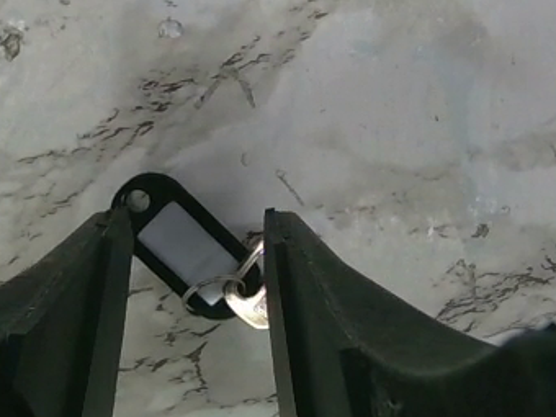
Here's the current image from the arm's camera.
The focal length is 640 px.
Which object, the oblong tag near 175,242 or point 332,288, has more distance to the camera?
the oblong tag near 175,242

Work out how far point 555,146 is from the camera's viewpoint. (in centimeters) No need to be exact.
Maybe 18 cm.

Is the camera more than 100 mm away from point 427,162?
Yes

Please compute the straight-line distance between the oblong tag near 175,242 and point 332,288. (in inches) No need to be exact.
I'd say 3 in.

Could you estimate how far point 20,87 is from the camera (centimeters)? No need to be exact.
It's roughly 16 cm from the lens.

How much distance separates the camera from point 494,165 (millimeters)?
Around 181 mm.

